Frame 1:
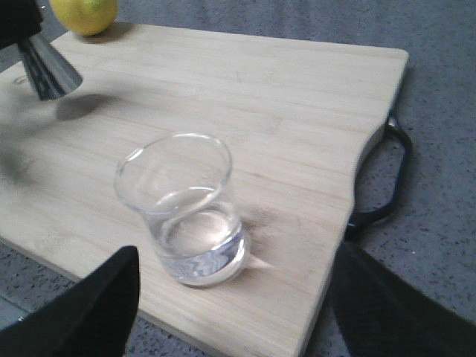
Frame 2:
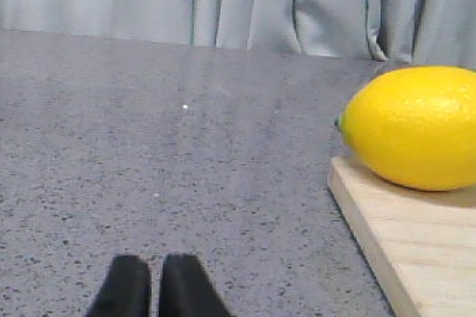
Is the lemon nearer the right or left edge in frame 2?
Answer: right
